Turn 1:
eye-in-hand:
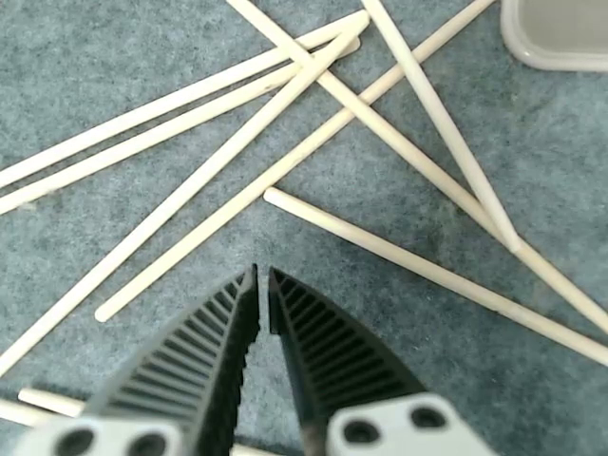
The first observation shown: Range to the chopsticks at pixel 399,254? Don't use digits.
Six inches

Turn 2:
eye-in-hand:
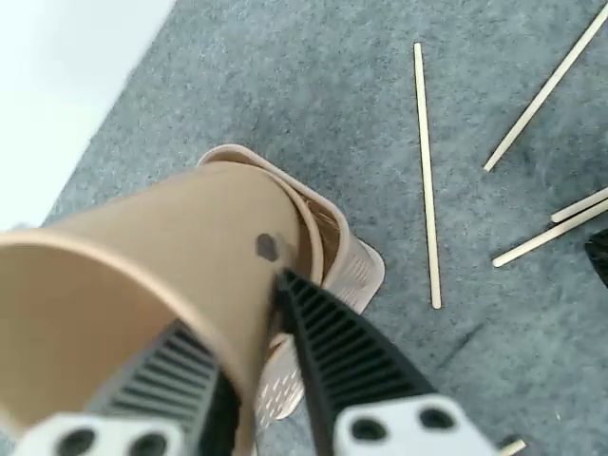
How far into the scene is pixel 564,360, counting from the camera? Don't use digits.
Ten inches

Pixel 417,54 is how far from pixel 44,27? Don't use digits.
Eleven inches

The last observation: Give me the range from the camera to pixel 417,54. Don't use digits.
Thirteen inches

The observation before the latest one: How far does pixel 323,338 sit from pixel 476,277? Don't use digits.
Three inches

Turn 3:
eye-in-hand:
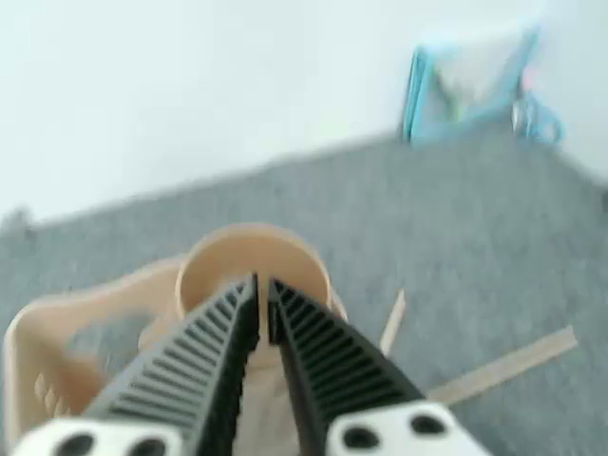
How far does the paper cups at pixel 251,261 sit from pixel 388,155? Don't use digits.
Fourteen inches

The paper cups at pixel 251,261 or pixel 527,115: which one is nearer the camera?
The paper cups at pixel 251,261

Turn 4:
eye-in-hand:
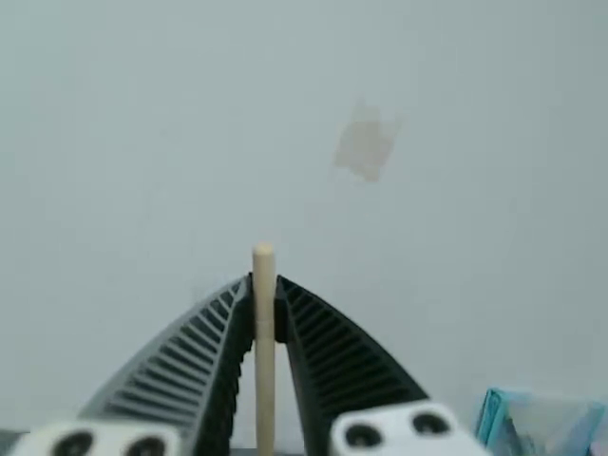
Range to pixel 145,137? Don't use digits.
Fourteen inches

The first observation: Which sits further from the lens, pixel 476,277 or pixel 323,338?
Pixel 476,277

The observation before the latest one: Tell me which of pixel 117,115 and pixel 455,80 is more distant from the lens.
Pixel 455,80

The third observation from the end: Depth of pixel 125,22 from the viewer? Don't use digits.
Fifteen inches

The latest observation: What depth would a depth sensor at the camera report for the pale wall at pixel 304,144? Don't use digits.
Sixteen inches

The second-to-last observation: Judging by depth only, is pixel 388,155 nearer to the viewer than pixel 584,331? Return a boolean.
False

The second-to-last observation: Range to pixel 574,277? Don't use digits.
Eighteen inches

